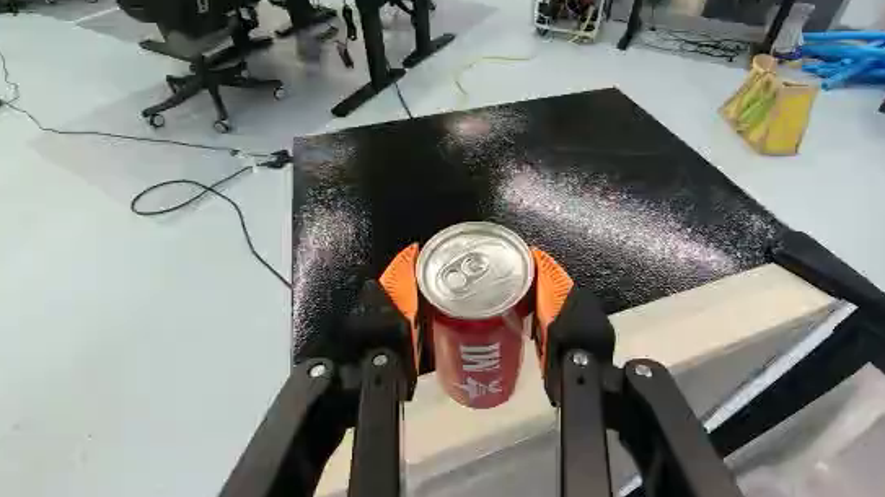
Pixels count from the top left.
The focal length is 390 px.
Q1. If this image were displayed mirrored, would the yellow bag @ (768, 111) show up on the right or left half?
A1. Left.

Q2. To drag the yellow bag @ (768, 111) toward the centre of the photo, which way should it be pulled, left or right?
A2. Left.

